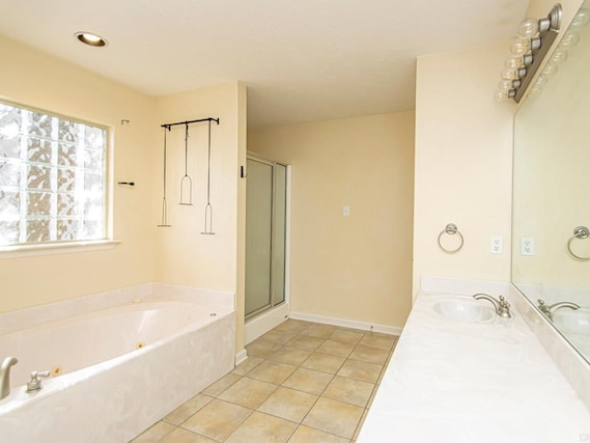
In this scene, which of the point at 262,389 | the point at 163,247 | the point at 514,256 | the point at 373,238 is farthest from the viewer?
the point at 373,238

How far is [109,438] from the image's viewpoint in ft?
5.22

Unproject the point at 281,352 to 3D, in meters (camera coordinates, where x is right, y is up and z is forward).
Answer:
(-0.13, -1.22, 2.90)

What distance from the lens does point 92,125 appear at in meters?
2.54

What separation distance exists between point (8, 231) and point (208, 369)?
1.62 metres

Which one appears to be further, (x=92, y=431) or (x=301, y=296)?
(x=301, y=296)

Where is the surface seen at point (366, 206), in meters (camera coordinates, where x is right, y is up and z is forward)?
(0.82, 0.17, 3.52)

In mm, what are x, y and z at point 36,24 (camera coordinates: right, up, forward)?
(-1508, 1151, 1832)

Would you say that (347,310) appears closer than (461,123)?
No

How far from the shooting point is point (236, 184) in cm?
260

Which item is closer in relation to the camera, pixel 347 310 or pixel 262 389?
pixel 262 389

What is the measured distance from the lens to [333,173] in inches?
145

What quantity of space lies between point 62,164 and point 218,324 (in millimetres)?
1676

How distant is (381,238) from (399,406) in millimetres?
2752

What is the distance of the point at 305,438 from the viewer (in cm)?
176

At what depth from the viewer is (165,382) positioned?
1.93 meters

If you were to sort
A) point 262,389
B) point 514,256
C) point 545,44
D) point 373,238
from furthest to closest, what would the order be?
point 373,238 > point 262,389 > point 514,256 > point 545,44

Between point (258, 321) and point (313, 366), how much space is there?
2.86 ft

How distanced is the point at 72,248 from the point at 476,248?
2.85m

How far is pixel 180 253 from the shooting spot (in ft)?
9.34

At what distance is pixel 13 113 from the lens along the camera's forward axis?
2.07m

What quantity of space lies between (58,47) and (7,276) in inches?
60.5

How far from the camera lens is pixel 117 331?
2428 mm
